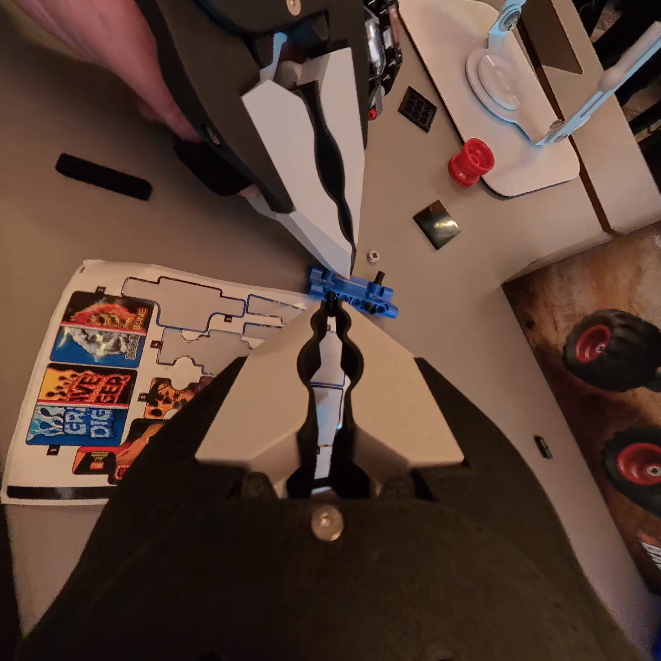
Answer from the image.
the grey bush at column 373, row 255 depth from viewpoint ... 7.6 in.
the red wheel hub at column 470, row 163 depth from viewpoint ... 8.8 in.
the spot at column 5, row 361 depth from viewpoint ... 4.6 in.
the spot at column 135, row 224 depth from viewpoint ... 5.7 in.
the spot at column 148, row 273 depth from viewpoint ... 5.5 in.
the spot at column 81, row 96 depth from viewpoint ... 5.9 in.
